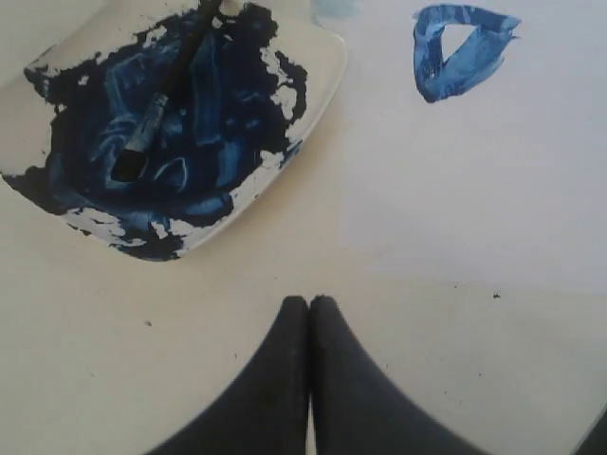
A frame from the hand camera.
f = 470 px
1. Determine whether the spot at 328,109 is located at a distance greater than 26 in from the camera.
no
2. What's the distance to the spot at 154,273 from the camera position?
12.0 in
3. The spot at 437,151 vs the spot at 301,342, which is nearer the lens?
the spot at 301,342
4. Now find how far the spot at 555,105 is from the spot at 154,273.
12.1 in
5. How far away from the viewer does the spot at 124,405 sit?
10.4 in
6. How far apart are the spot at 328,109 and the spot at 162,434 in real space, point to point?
9.7 in
